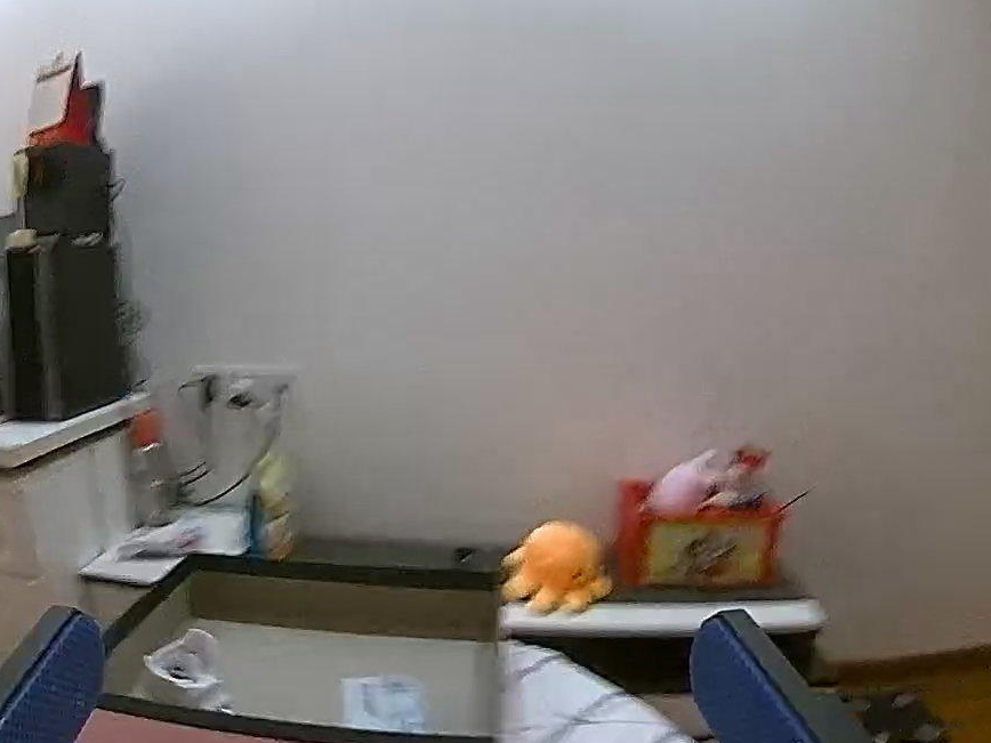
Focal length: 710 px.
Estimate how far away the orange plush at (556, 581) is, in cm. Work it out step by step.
True size ≈ 17.7 cm
Opposite edges: (556, 521), (556, 615)
Size in pixels = 615 − 521 = 94 px
Depth = focal length × true size / size in pixels = 710 × 17.7 / 94 = 133.7 cm
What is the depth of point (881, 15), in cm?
117.5
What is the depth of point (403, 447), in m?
1.560
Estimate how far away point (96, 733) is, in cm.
38.2
